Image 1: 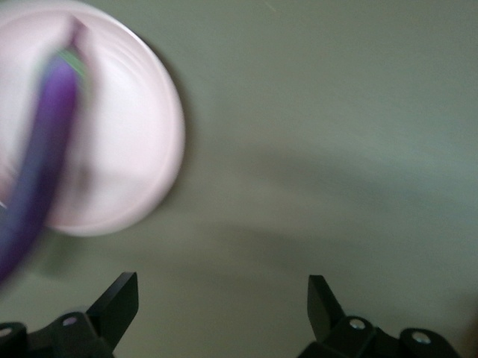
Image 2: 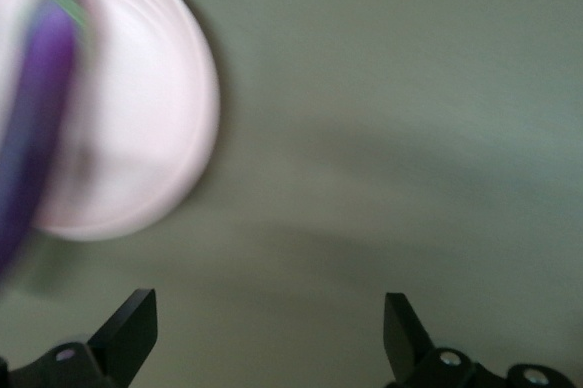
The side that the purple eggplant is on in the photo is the left.
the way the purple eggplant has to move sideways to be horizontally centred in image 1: right.
